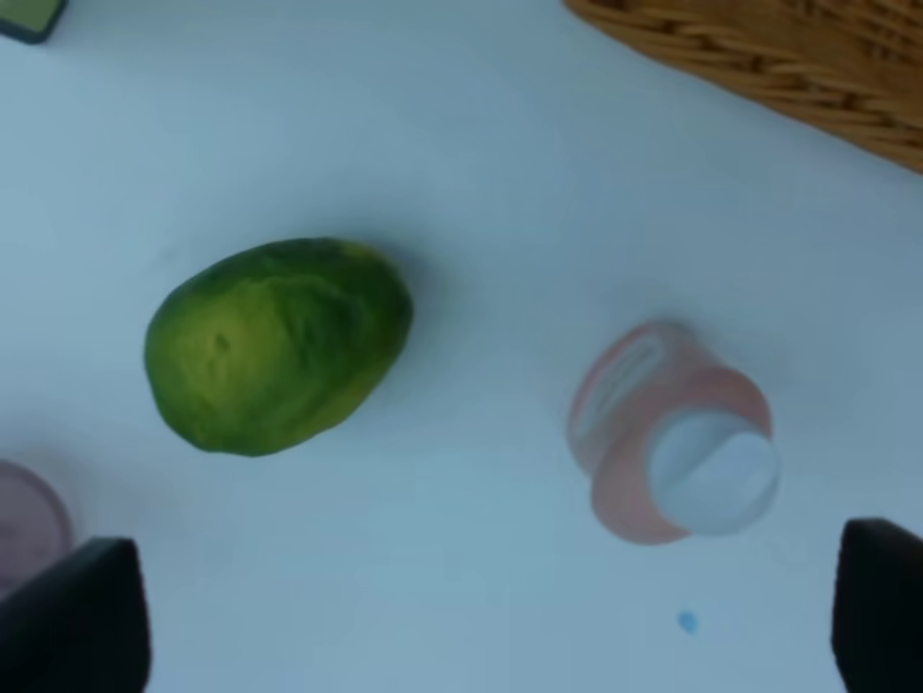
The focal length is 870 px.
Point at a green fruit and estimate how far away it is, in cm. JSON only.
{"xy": [273, 348], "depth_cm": 24.7}
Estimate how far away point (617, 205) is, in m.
0.284
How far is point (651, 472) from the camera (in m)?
0.207
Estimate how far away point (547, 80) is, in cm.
28.0
